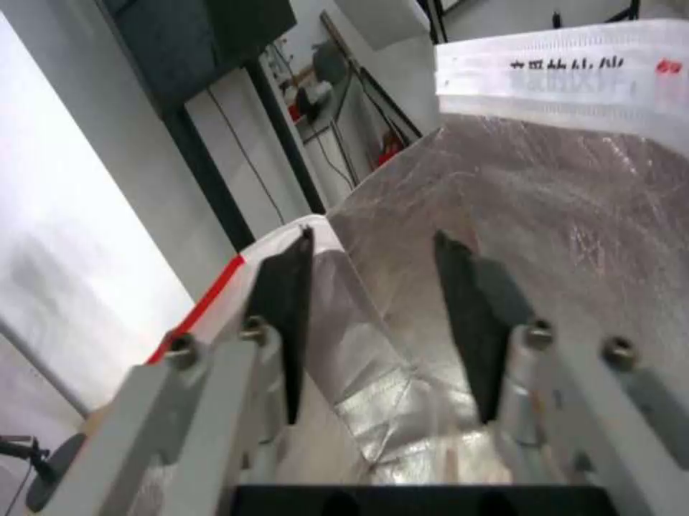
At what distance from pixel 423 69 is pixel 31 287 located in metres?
2.546

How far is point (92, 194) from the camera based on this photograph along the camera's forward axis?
717 millimetres

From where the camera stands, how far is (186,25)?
74.8 centimetres

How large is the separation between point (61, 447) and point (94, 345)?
214mm

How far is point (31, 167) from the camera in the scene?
704 mm

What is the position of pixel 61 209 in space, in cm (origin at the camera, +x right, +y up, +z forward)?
(-61.0, 7.8, 74.4)

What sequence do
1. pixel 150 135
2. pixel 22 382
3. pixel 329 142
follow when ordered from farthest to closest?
pixel 329 142
pixel 22 382
pixel 150 135

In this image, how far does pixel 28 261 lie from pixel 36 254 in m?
0.040

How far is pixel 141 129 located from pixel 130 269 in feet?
0.790

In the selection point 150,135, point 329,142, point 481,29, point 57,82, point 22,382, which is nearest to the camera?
point 57,82

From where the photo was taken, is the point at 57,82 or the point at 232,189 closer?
the point at 57,82

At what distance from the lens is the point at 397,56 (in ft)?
8.695

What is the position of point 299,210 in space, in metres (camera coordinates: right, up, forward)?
(-0.190, 0.148, 1.445)

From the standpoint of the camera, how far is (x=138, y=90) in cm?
79.5

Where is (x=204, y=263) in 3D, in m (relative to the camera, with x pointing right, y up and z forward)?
(-0.356, -0.010, 0.879)

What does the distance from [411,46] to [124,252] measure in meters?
2.397

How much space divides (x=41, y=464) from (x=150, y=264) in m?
0.491

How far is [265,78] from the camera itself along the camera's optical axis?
1228 mm

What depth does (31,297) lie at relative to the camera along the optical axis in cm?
88.1

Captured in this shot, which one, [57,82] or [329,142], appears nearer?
[57,82]

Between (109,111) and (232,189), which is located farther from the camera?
(232,189)

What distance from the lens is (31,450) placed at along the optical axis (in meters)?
0.849

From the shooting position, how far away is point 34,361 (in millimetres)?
992
